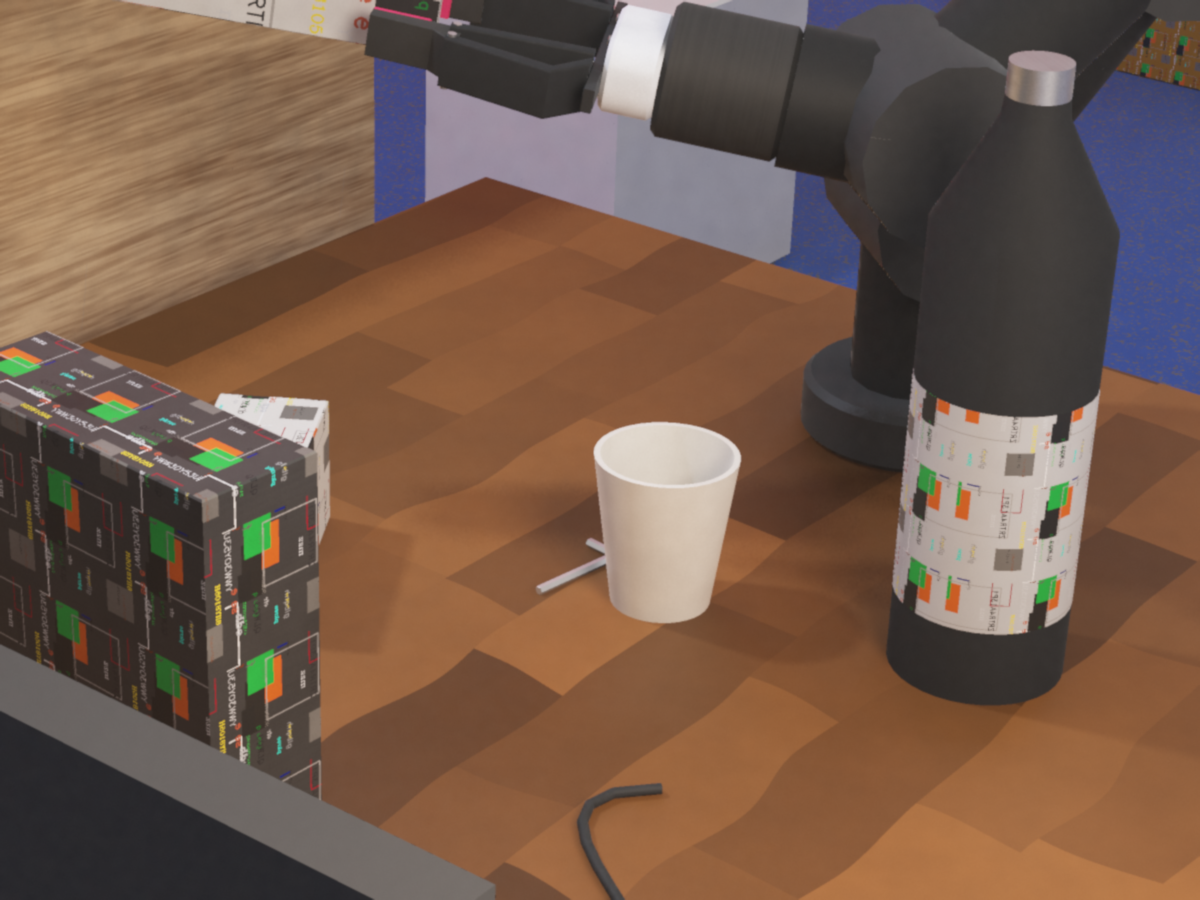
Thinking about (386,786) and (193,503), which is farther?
(386,786)

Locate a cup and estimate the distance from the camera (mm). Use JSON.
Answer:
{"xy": [664, 521], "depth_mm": 1309}

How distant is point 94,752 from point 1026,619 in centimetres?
74.5

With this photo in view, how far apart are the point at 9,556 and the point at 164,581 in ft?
0.333

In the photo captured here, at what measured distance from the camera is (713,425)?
1.554 meters

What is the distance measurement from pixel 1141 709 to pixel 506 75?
0.441 metres

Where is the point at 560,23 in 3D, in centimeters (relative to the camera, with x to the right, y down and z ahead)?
(-2.1, -22.6, 140.4)

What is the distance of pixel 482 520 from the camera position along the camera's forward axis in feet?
4.715

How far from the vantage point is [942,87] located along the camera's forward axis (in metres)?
1.304

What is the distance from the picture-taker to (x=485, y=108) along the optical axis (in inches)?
122.98

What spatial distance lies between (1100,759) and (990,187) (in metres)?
0.276

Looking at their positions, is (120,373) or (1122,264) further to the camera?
(1122,264)

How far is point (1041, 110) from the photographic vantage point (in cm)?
118.0

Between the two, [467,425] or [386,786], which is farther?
[467,425]

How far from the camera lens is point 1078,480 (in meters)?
1.249

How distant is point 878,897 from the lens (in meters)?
1.140

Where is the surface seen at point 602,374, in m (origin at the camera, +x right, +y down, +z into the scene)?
(0.002, -0.046, 1.613)

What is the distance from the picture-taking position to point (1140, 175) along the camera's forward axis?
3738 millimetres
